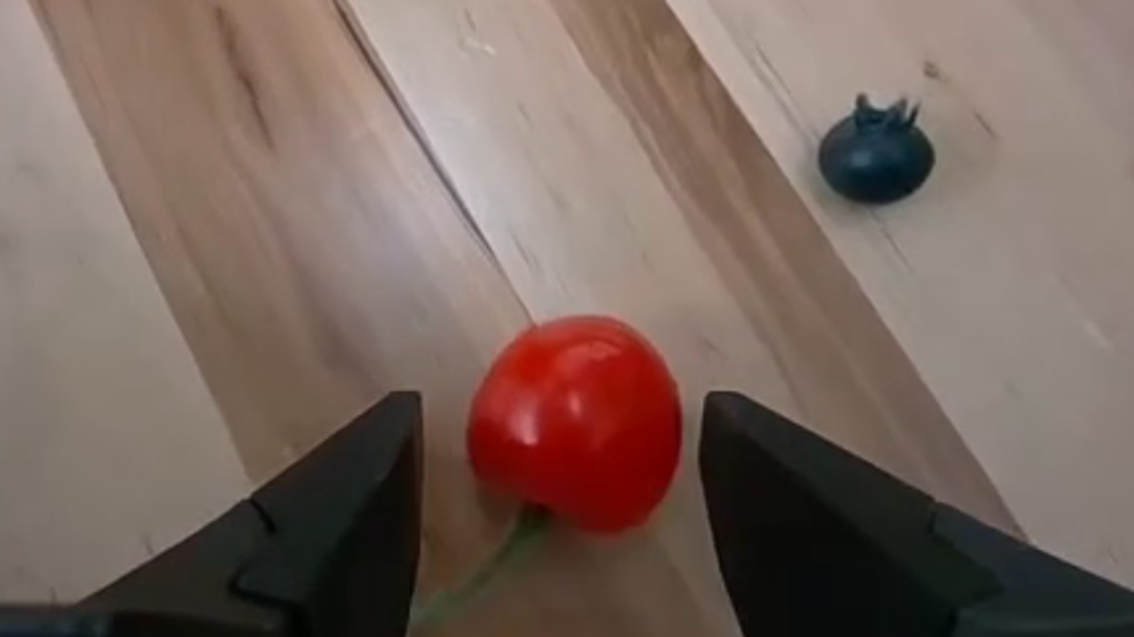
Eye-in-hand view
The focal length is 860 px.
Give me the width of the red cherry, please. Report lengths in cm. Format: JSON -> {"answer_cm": 2.6}
